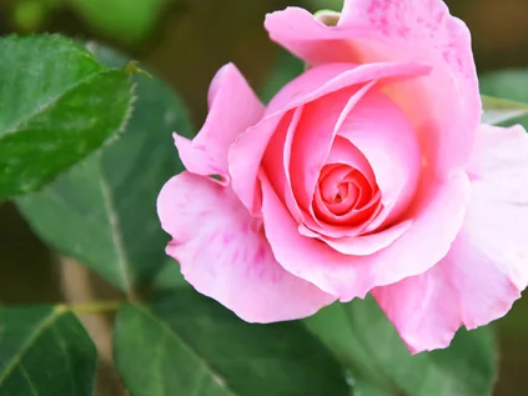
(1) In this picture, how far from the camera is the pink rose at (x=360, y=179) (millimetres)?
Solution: 233
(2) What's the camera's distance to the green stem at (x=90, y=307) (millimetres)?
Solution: 293
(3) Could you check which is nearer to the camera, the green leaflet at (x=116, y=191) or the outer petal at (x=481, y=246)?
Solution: outer petal
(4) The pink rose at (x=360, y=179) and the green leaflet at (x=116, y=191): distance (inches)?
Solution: 3.6
